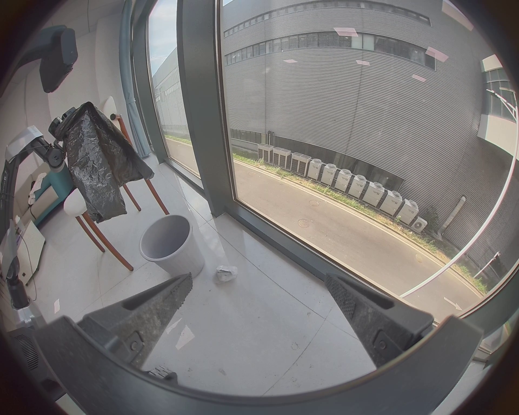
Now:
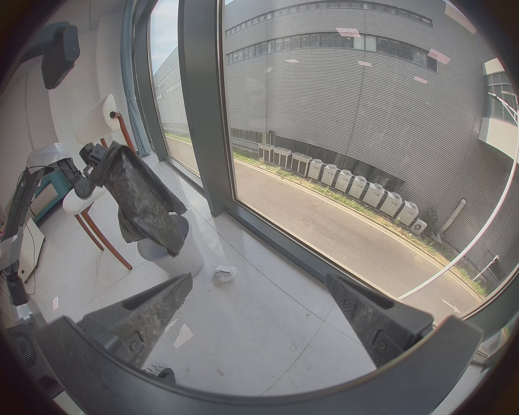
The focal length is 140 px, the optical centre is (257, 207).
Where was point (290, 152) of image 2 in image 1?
[290, 152]
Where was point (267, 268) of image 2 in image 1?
[268, 268]
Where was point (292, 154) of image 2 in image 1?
[291, 154]
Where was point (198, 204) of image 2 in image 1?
[199, 205]
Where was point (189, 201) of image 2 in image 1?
[189, 202]
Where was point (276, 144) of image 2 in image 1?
[275, 145]
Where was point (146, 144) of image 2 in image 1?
[146, 146]
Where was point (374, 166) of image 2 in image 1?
[373, 164]
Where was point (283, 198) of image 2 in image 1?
[283, 198]
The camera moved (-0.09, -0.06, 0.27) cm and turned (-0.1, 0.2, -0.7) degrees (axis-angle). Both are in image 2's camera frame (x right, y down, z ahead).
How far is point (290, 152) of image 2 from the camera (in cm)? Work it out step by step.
Same point in image 1: (290, 152)
Lens distortion: small
Without the rotation = (290, 152) rotated by (0.1, -0.2, 0.7) degrees = (290, 152)
Parallax in x = 290 - 290 = 0 px, too small to triangulate
Depth by eye ≈ 45.8 cm
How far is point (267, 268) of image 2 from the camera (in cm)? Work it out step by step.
Same point in image 1: (268, 268)
Lens distortion: small
Without the rotation = (268, 268) rotated by (0.1, -0.2, 0.7) degrees = (267, 268)
Parallax in x = 267 - 267 = 0 px, too small to triangulate
Depth by eye ≈ 58.3 cm
